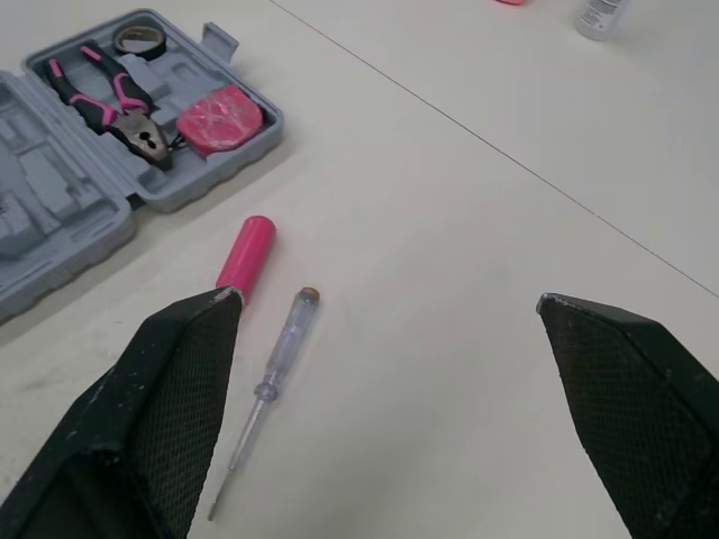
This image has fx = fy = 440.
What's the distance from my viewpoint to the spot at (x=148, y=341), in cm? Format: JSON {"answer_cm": 6.7}
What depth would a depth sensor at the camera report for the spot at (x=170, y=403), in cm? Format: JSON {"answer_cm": 6.4}
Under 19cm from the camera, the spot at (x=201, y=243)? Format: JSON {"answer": false}
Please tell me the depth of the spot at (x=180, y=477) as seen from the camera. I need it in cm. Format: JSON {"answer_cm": 6.7}
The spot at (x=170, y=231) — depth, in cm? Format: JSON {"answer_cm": 29.7}
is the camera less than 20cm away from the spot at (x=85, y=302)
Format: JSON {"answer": false}
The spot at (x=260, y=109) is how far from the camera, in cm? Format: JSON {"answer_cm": 33.6}
